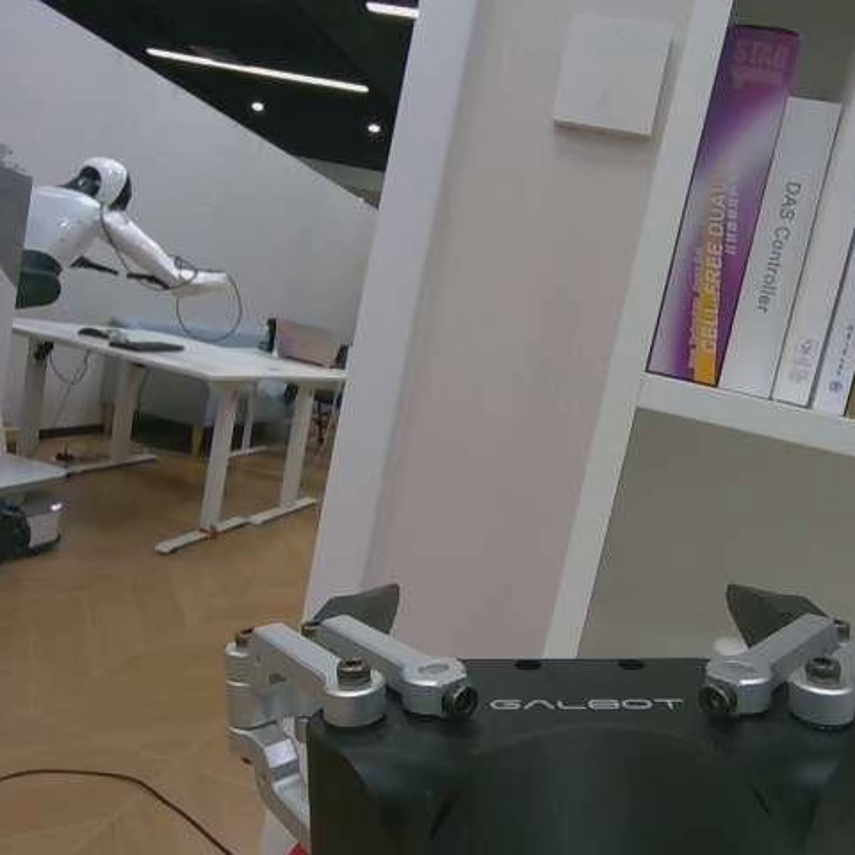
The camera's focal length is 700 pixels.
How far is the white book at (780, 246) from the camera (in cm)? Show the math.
Real span: about 2.9 cm
Edge pixels: (754, 240), (804, 252)
Span in pixels = sqrt((804 - 754)^2 + (252 - 240)^2) = 51 px
Depth = focal length * real span / span in pixels = 700 * 2.9 / 51 = 39.8 cm
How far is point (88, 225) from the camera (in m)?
2.38
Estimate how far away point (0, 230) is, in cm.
203.6
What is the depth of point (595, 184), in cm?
59.9
